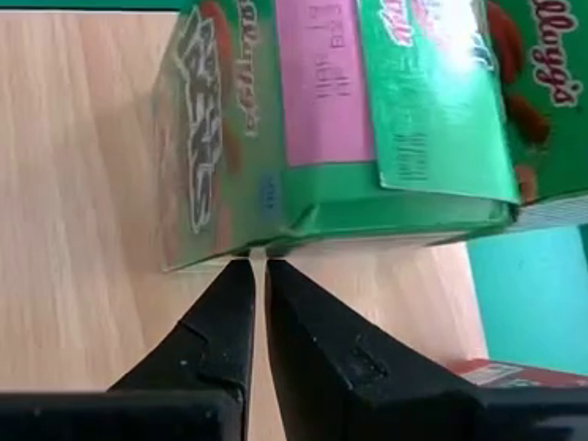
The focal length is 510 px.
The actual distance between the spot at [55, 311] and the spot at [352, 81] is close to 0.14 meters.
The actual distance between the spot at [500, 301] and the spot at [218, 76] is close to 0.24 meters.
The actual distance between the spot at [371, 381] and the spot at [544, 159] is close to 0.08 meters.
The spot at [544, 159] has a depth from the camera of 0.12 meters.
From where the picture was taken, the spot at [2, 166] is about 0.16 meters away.
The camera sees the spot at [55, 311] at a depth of 0.16 meters.
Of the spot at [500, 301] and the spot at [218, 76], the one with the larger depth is the spot at [500, 301].
